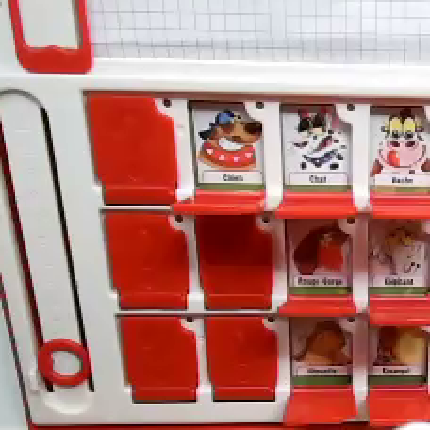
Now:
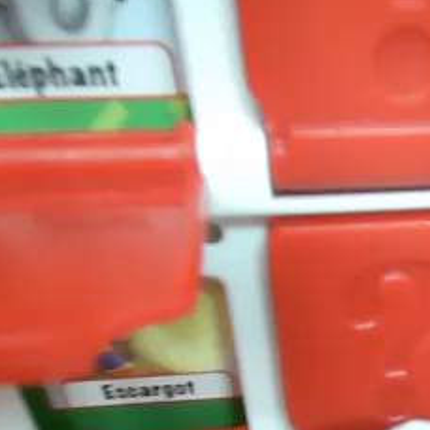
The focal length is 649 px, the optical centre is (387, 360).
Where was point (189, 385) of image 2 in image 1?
[408, 369]
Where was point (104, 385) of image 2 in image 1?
[383, 368]
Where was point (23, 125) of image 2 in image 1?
[388, 292]
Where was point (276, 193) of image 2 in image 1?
out of view
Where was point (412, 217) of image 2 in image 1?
out of view
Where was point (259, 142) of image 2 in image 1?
out of view
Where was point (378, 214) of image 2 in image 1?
out of view
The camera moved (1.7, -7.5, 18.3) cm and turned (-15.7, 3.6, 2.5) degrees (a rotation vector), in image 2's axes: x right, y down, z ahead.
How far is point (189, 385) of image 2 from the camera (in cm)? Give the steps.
In image 1: (408, 369)
Lens distortion: small
With the camera's turn undone = (408, 369) rotated by (15.7, -3.6, -2.5) degrees = (363, 187)
Parallax in y = 187 - 385 = -198 px
Pixels from centre = 187 - 360 = -173 px
Depth = (focal length * move down - pixels from centre * move ahead) / parallax = (649 * (-7.5) - (-173) * 18.3) / (-198) = (-4867.5 - (-3165.9)) / (-198) = -1701.6 / (-198) = 8.6 cm
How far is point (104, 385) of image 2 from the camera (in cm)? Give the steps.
In image 1: (383, 368)
Lens distortion: small
With the camera's turn undone = (383, 368) rotated by (15.7, -3.6, -2.5) degrees = (337, 187)
Parallax in x = 337 - 104 = 233 px
Pixels from centre = 337 - 387 = -50 px
Depth = (focal length * move right - pixels from centre * move ahead) / parallax = (649 * 1.7 - (-50) * 18.3) / 233 = (1103.3 - (-915)) / 233 = 2018.3 / 233 = 8.7 cm
